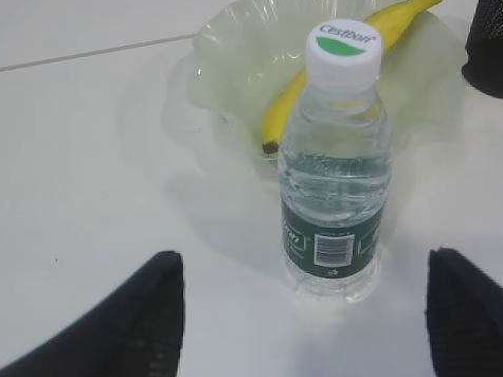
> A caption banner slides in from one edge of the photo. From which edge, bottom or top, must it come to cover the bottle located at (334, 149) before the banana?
Bottom.
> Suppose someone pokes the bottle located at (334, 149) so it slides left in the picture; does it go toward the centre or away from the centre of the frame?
Toward the centre.
